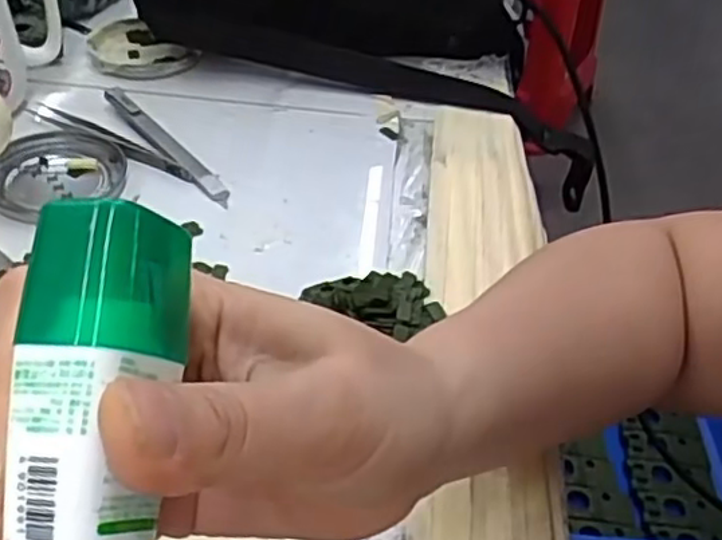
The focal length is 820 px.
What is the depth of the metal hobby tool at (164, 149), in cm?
49.9
